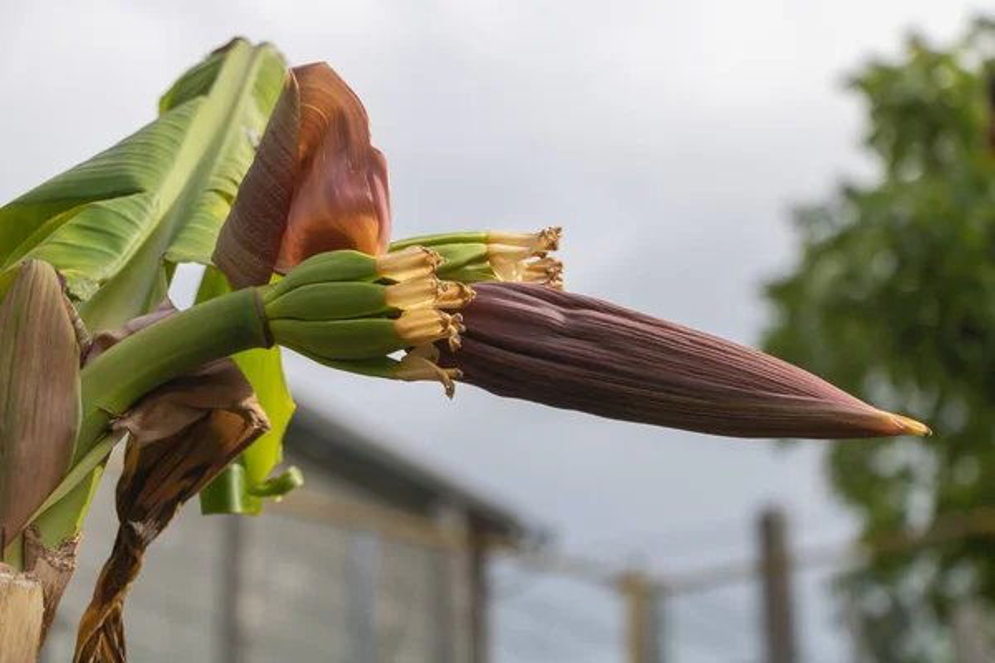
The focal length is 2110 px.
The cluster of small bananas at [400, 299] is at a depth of 1.163 m.
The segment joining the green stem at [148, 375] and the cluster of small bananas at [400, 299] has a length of 0.153 m.
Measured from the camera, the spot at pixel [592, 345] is 1.150 m away.
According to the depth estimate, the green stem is 1.195 m from the camera.
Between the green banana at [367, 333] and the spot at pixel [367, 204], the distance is 0.100 m.
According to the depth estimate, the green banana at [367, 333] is 1.161 m from the camera.
